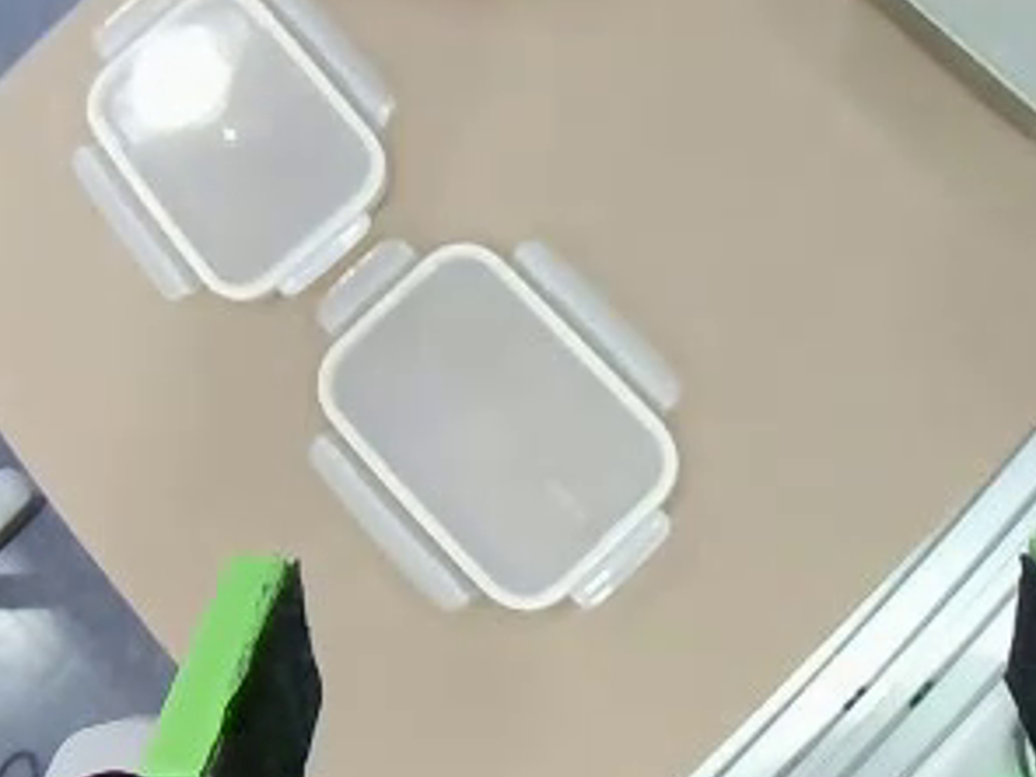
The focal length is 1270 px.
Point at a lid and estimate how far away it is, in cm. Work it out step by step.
Location: (481, 414)
Edges: (378, 302), (611, 545)
Size in the image = √((611 - 378)² + (545 - 302)²) = 337 px
True size ≈ 18.7 cm
Distance = focal length · true size / size in the image = 1270 · 18.7 / 337 = 70.5 cm
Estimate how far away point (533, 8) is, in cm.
74.5
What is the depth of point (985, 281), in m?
0.69
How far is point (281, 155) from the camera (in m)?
0.72
